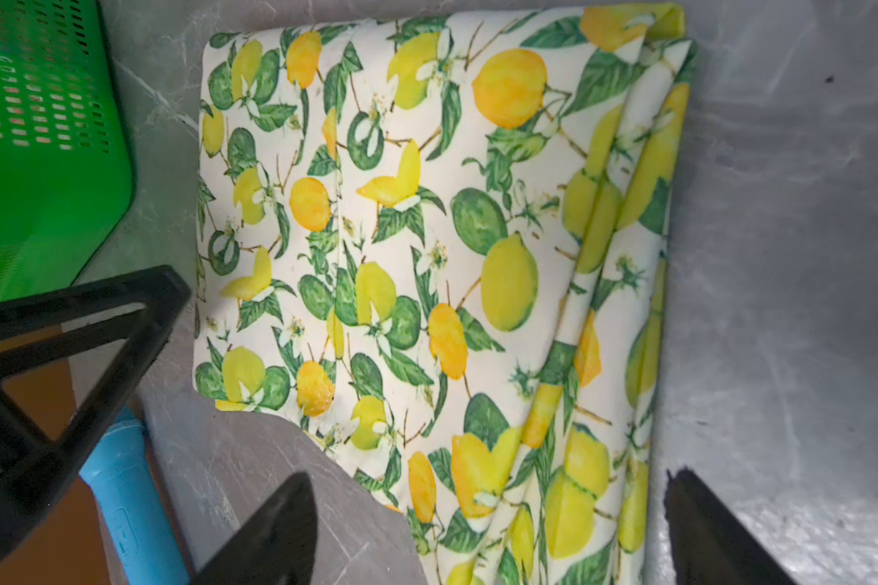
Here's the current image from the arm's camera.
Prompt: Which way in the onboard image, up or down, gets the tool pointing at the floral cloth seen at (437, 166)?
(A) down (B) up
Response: B

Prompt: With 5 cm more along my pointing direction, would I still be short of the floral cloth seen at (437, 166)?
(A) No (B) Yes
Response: B

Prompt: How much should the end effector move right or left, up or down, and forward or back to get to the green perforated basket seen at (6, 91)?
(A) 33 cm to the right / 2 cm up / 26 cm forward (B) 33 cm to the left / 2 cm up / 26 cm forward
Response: B

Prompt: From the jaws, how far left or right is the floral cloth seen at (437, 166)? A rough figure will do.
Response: 2 cm to the left

